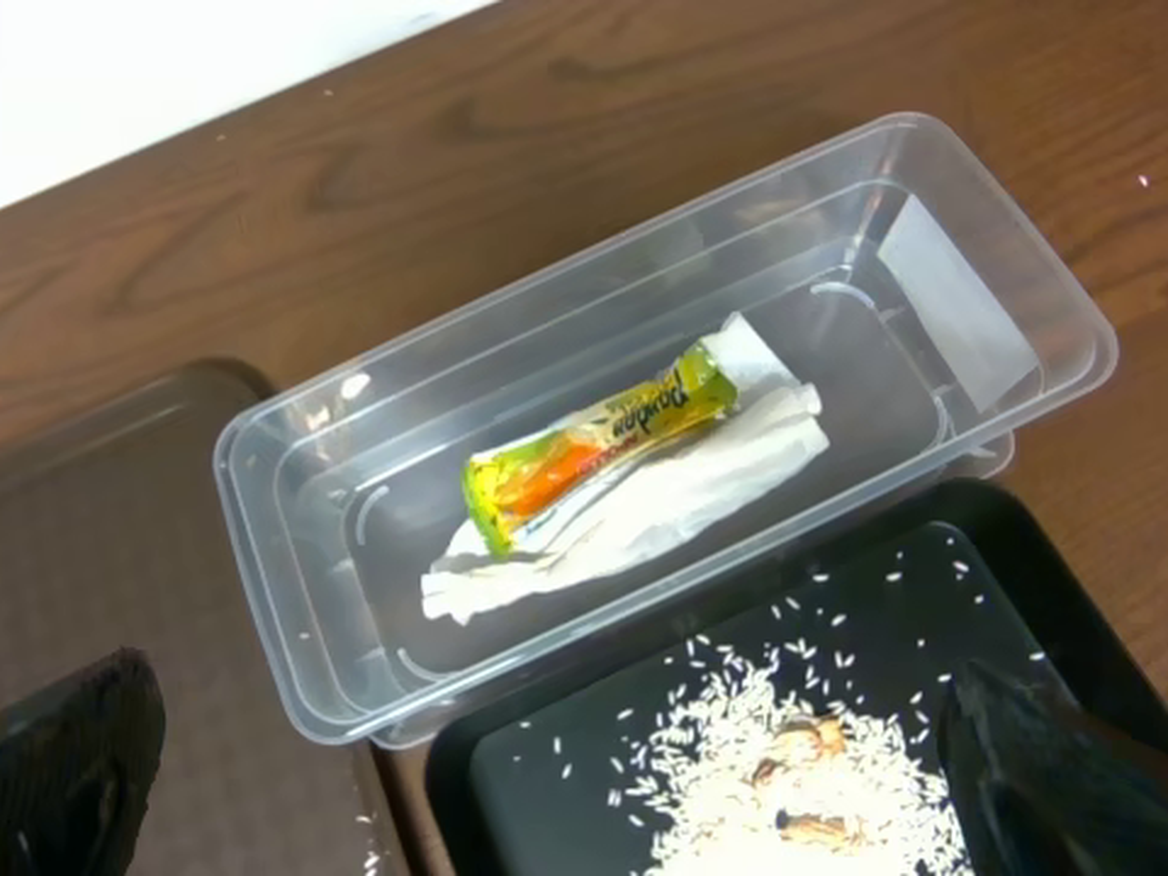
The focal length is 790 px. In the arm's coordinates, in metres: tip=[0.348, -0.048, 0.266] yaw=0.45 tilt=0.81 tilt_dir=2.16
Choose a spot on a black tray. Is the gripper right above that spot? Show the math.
Black tray: pixel (998, 611)
Going straight down, the gripper lands at: (632, 739)
Offset right in the image ≈ 0.161 m
Offset up in the image ≈ 0.053 m
Image right, in the arm's axes = (cos(yaw), sin(yaw)) = (cos(0.45), sin(0.45)) = (0.900, 0.435)
Image up, in the arm's axes = (-sin(yaw), cos(yaw)) = (-0.435, 0.900)
Move = offset right * image right + offset up * image up = 0.161 * (0.900, 0.435) + 0.053 * (-0.435, 0.900) = (0.122, 0.118) m
New position = tip + move = (0.348, -0.048) + (0.122, 0.118) = (0.470, 0.070) m
Length of the move = sqrt(0.122^2 + 0.118^2) = 0.170 m
Lined up (within 0.02 m)? 0.170 >= 0.02, so no
